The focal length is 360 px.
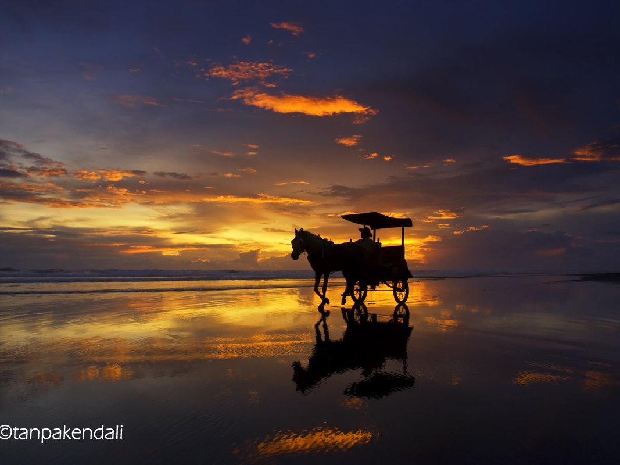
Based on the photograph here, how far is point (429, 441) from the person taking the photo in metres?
3.32

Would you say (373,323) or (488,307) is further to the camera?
(488,307)

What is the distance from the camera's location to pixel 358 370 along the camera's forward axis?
568cm

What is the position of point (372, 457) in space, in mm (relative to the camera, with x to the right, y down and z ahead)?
(543, 1944, 3056)

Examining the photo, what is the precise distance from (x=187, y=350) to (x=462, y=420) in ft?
17.2

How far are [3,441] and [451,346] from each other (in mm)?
6960

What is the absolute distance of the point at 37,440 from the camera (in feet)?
11.8

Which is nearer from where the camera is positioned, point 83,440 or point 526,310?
point 83,440

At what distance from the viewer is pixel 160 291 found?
73.1 feet

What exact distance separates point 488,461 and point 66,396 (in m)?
4.92

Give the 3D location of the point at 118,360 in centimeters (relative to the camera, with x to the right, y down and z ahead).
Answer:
(-335, 225, 637)

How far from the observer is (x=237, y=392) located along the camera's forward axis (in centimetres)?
466

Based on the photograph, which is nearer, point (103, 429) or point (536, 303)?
point (103, 429)

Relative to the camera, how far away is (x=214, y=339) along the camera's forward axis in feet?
26.3

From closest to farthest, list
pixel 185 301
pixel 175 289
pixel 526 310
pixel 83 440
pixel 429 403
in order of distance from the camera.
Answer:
pixel 83 440
pixel 429 403
pixel 526 310
pixel 185 301
pixel 175 289

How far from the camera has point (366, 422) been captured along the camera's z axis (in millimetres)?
3749

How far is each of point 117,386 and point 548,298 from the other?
18.9 meters

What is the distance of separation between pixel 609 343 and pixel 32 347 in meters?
12.1

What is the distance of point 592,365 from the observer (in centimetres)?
583

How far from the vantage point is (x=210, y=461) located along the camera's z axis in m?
3.04

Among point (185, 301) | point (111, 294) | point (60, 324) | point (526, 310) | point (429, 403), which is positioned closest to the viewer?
point (429, 403)

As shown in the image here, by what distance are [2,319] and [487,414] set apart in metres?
13.1

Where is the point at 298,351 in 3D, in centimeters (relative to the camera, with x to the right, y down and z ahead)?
(-22, 230, 689)
